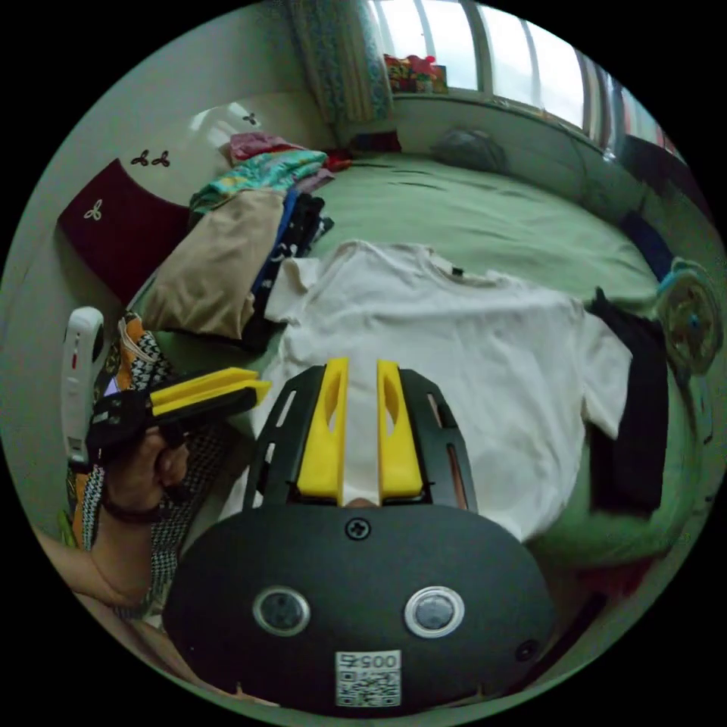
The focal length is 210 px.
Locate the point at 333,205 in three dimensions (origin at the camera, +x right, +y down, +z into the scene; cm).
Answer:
(-10.4, -52.4, 56.4)

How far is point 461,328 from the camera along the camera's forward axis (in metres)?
0.293

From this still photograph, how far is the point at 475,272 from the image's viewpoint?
34.7 cm

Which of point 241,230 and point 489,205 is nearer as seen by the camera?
point 241,230

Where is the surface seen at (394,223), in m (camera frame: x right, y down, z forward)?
(0.070, -0.357, 0.450)

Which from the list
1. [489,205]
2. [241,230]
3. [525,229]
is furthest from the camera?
[489,205]

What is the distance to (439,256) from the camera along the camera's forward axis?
0.371 m

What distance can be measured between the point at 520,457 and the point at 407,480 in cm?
23.6

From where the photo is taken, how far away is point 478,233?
0.404 m

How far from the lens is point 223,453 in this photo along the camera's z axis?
0.671 meters

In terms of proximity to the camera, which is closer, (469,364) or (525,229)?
(469,364)

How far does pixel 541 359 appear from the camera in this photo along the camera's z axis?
0.252 meters

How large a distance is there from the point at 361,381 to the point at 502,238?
480 millimetres

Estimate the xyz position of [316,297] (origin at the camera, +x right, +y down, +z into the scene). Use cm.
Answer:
(-8.9, -12.6, 36.2)

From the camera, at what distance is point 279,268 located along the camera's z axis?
0.333m

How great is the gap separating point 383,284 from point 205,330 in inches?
12.62

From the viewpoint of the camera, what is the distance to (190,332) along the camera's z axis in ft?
1.002

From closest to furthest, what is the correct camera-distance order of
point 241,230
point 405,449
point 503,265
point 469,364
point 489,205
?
point 405,449, point 469,364, point 241,230, point 503,265, point 489,205

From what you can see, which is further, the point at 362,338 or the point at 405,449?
the point at 362,338

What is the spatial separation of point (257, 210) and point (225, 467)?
2.878ft

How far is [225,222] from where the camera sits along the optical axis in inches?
12.06

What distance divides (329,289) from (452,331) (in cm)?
22.4

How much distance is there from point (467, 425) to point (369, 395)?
0.129 m
